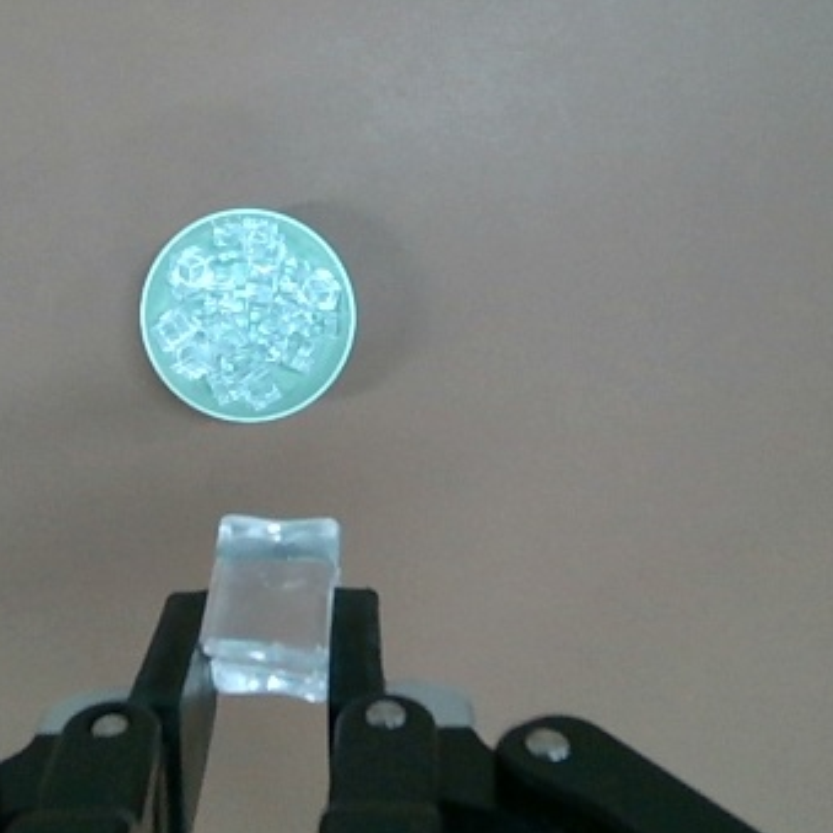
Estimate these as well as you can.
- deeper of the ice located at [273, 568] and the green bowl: The green bowl.
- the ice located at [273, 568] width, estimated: 19 millimetres.
